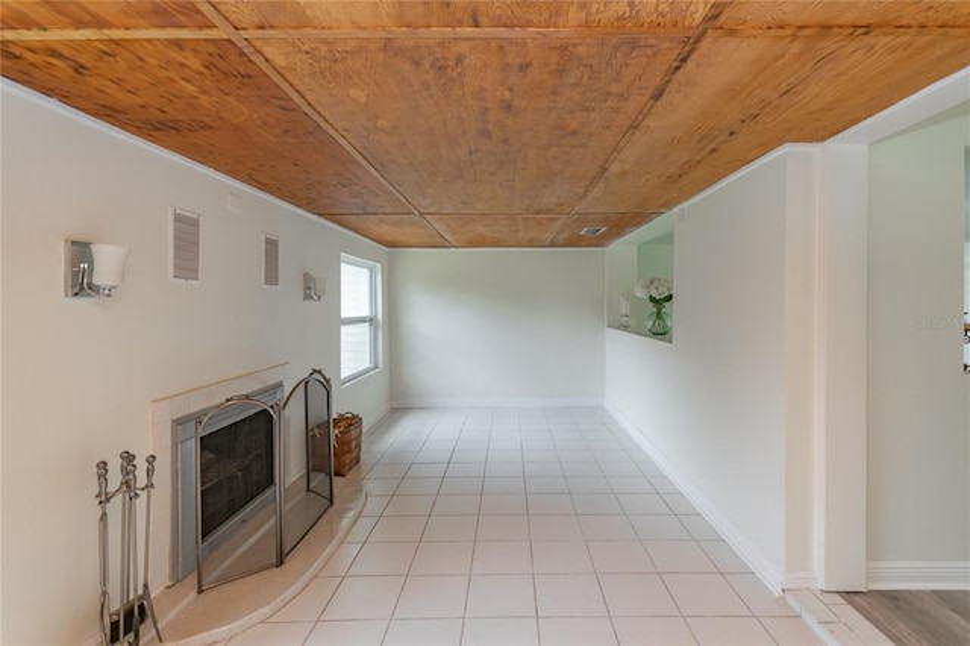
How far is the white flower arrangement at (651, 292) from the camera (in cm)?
412.1
